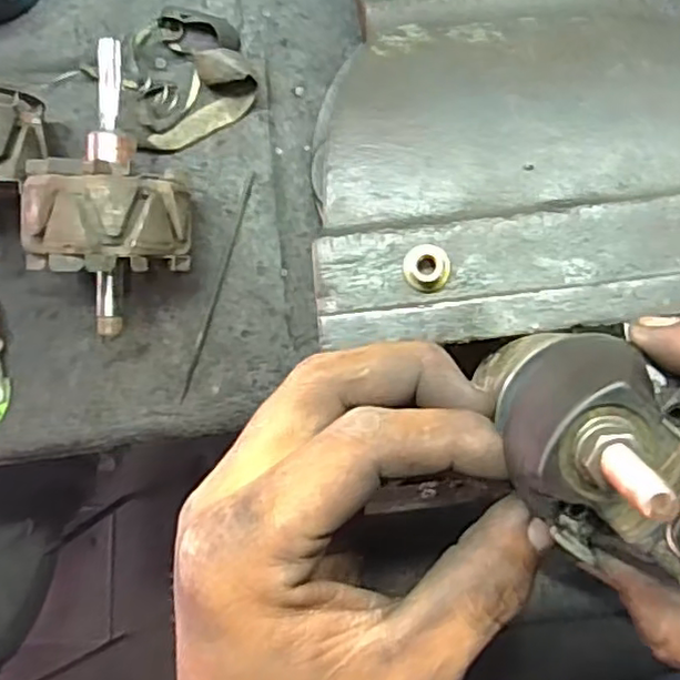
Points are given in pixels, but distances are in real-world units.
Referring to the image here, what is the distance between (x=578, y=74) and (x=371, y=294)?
5.12 inches

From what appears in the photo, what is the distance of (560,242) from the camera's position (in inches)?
9.80

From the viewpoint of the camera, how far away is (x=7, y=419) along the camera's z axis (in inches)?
22.51

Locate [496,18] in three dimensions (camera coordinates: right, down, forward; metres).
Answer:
(0.078, -0.158, 0.316)

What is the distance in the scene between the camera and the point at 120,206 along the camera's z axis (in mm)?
447

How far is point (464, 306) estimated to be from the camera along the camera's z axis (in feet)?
0.822

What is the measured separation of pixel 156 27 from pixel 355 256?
375 millimetres

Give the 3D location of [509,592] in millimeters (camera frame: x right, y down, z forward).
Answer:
(46, 65, 185)

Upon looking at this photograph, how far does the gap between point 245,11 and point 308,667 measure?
0.493 meters

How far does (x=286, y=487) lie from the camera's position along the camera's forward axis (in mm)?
181

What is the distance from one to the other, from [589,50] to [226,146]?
1.059ft

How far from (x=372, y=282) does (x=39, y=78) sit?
42.3 cm

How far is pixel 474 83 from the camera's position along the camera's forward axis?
276 millimetres

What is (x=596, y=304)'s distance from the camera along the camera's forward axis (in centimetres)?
24.4

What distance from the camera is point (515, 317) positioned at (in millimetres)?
249

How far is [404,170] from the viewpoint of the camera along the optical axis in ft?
0.875

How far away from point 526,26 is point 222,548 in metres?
0.260

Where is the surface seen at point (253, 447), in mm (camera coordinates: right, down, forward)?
(-22, 28, 202)
